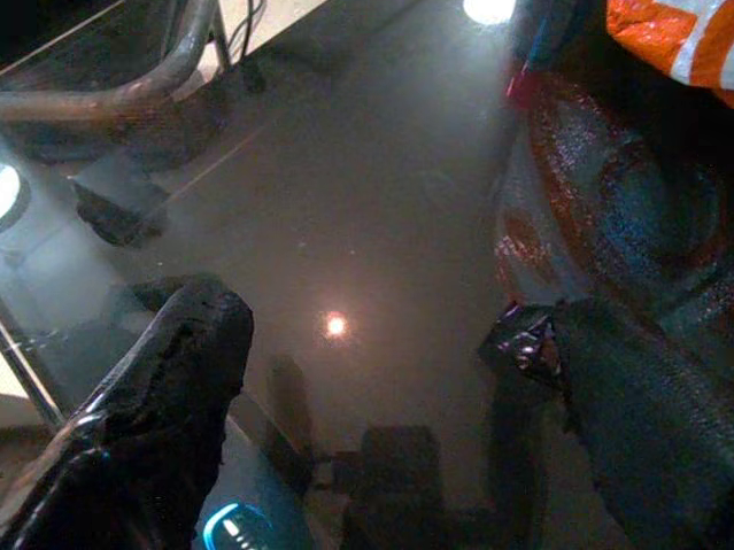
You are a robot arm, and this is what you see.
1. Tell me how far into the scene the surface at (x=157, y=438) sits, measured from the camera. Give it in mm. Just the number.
64
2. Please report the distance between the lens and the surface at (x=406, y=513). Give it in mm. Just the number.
134
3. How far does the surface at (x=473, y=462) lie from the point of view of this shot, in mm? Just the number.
138
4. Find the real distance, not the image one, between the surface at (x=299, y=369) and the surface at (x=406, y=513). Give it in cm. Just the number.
5.4
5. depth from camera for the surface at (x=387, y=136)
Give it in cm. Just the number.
19.7
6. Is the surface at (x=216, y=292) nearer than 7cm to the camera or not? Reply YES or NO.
NO.
